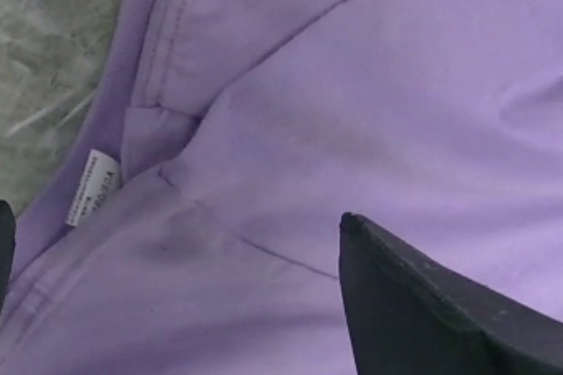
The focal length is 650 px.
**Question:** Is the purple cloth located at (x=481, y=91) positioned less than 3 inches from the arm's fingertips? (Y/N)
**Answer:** N

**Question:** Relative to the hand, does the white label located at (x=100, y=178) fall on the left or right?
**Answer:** Left, as far as I can tell.

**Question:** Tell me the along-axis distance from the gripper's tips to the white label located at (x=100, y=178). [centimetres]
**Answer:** Approx. 4.4 centimetres.

